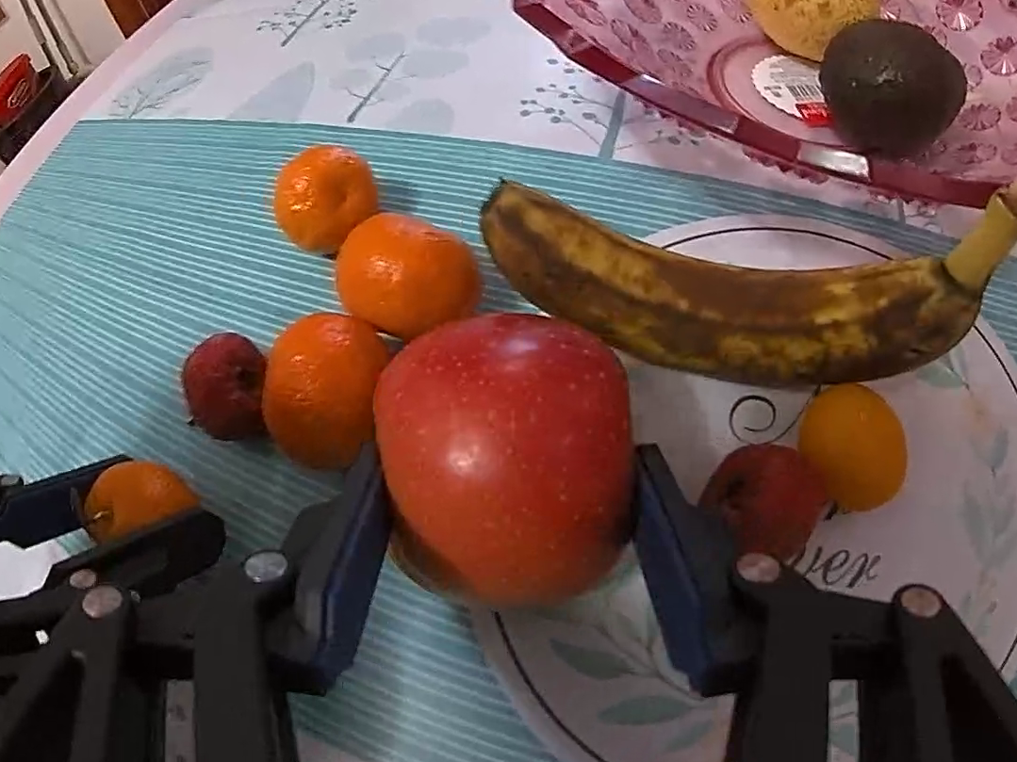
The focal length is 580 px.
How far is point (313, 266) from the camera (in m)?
0.218
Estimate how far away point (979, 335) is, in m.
0.161
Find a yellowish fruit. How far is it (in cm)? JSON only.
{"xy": [850, 437], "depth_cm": 12.7}
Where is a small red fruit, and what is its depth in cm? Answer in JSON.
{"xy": [767, 492], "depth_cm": 12.2}
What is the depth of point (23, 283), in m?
0.249
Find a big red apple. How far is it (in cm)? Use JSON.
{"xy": [505, 437], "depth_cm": 9.8}
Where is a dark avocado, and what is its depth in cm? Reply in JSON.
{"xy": [893, 89], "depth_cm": 18.0}
